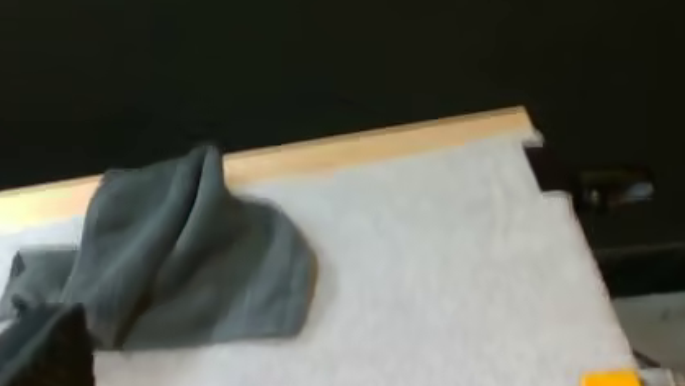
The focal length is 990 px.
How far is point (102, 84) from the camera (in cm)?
141.9
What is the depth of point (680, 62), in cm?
142.8
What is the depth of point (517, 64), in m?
1.410
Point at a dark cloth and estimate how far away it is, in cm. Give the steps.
Location: (182, 262)
Endpoints: (12, 265), (301, 236)
Apparent span = √((301 - 12)² + (265 - 236)²) = 290 px
True span ≈ 22.1 cm
Distance from the camera = focal length × true span / apparent span = 990 × 22.1 / 290 = 75.4 cm
